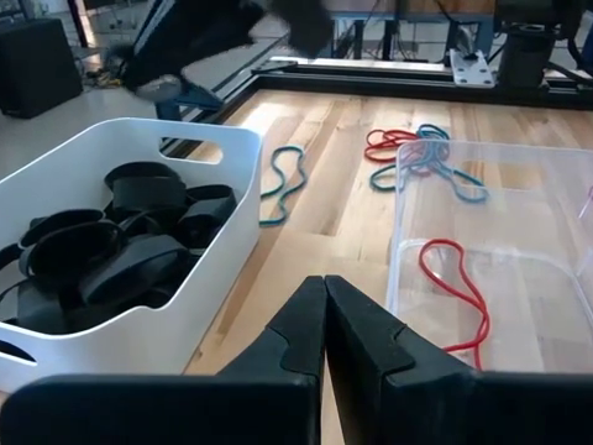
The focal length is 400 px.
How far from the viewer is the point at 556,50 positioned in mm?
523

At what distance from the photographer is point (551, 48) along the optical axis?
1.598 ft

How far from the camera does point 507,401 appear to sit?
1.40 inches

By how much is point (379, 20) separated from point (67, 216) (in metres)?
1.48

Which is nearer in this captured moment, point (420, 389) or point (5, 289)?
point (420, 389)

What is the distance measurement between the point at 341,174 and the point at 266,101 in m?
0.23

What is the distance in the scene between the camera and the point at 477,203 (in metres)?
0.35

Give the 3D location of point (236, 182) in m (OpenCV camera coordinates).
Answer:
(-0.046, -0.030, 0.304)

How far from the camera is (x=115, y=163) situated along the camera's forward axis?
0.31m

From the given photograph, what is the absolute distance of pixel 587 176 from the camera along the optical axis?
27.0 cm

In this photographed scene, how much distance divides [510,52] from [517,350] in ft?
1.40

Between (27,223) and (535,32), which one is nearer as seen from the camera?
(27,223)

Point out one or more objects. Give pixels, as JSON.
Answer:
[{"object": "red band", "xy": [455, 278]}]

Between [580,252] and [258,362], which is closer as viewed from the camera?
[258,362]

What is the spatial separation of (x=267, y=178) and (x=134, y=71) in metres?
0.18

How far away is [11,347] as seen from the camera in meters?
0.17

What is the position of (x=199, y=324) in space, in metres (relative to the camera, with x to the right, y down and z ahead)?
(-0.055, 0.058, 0.225)

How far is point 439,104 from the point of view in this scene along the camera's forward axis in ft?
1.76
